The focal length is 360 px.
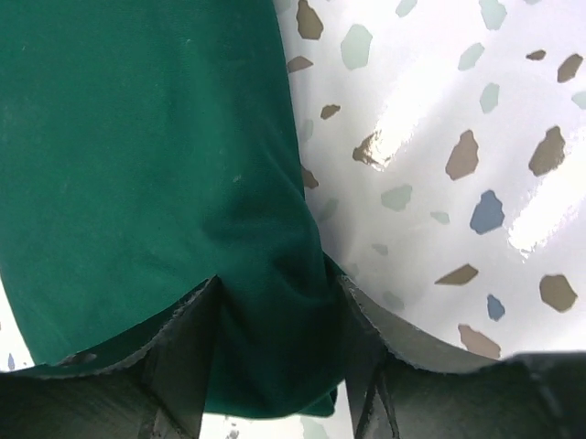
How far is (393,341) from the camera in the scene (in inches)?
3.19

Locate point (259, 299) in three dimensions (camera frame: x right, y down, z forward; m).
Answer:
(-0.014, 0.028, 0.129)

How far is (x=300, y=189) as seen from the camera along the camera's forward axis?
6.76 inches

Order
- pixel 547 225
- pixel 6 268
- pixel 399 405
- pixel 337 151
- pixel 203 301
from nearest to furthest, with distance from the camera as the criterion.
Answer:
pixel 399 405, pixel 203 301, pixel 547 225, pixel 337 151, pixel 6 268

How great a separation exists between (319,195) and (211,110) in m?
0.069

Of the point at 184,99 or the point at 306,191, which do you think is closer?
the point at 184,99

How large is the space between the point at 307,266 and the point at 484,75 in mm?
107

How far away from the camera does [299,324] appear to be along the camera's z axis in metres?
0.136

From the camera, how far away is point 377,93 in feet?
0.534

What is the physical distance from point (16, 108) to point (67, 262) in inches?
3.47

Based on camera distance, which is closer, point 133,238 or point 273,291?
point 273,291

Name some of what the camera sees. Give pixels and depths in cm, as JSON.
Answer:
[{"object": "cloth", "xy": [156, 138], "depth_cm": 16.9}]

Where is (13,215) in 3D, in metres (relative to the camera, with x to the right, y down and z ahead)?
(-0.163, -0.004, 0.201)

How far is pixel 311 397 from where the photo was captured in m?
0.138

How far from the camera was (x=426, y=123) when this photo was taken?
0.157 meters

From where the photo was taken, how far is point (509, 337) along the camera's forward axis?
156 mm

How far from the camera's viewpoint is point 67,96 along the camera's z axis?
0.183 metres

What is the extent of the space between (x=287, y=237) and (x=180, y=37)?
92mm
